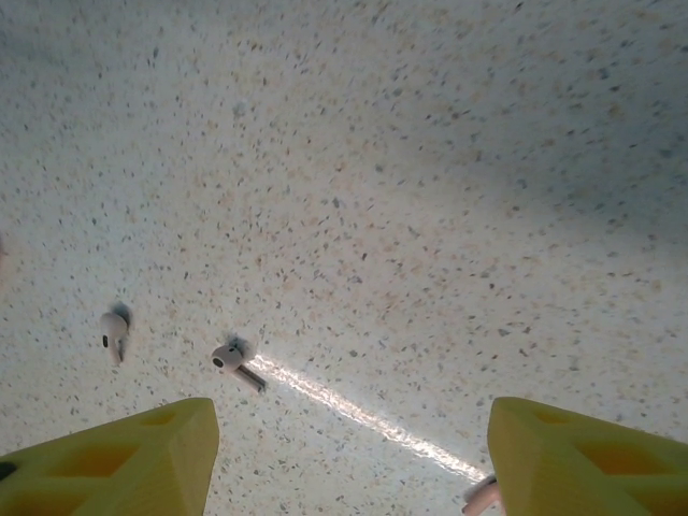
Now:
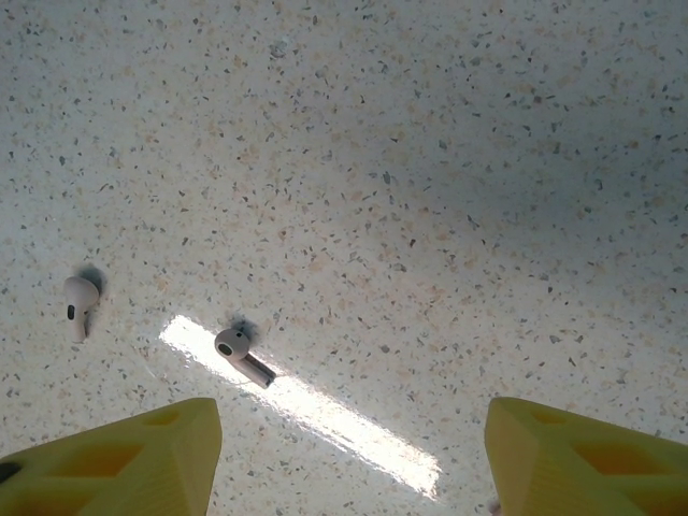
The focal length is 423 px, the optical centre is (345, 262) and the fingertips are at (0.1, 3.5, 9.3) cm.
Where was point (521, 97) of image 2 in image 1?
[441, 116]
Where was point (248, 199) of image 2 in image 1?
[230, 235]
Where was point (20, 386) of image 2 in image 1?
[79, 405]
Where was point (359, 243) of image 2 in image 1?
[320, 262]
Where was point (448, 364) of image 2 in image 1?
[410, 363]
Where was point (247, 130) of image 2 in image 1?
[223, 178]
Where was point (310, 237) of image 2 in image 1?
[280, 261]
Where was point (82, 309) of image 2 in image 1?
[114, 338]
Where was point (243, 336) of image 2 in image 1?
[235, 350]
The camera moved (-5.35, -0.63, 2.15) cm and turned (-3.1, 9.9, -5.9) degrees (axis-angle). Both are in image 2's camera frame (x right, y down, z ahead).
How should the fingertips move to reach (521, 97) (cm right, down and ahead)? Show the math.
Same point in image 1: (441, 116)
Lens distortion: small
Without the rotation = (441, 116) rotated by (3.1, -9.9, 5.9) degrees = (383, 101)
Disparity in x = 383 − 521 = -138 px
Pixels from centre = 383 − 345 = 38 px
Depth = (focal length × move right − pixels from centre × move ahead) ÷ disparity = (423 × (-5.35) − 38 × 2.15) ÷ (-138) = (-2263.05 − 81.7) ÷ (-138) = -2344.75 ÷ (-138) = 17.0 cm
Right of the camera = (x − centre x) × depth ÷ focal length = (521 − 345) × 17.0 ÷ 423 = 7.1 cm
Down from the camera = (y − centre y) × depth ÷ focal length = (97 − 262) × 17.0 ÷ 423 = -6.6 cm
From the fingertips = (right, down, depth) − fingertips = (7.1, -6.6, 17.0) − (0.1, 3.5, 9.3) = (7.0, -10.1, 7.7) cm
Between the fingers? no
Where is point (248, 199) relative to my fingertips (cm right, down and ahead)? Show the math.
Same point in image 1: (230, 235)
Lens distortion: small
Without the rotation = (230, 235) rotated by (3.1, -9.9, 5.9) degrees = (151, 193)
Disparity in x = 151 − 248 = -97 px
Pixels from centre = 151 − 345 = -194 px
Depth = (focal length × move right − pixels from centre × move ahead) ÷ disparity = (423 × (-5.35) − (-194) × 2.15) ÷ (-97) = (-2263.05 − (-417.1)) ÷ (-97) = -1845.95 ÷ (-97) = 19.0 cm
Right of the camera = (x − centre x) × depth ÷ focal length = (248 − 345) × 19.0 ÷ 423 = -4.4 cm
Down from the camera = (y − centre y) × depth ÷ focal length = (199 − 262) × 19.0 ÷ 423 = -2.8 cm
From the fingertips = (right, down, depth) − fingertips = (-4.4, -2.8, 19.0) − (0.1, 3.5, 9.3) = (-4.5, -6.3, 9.7) cm
Between the fingers? no
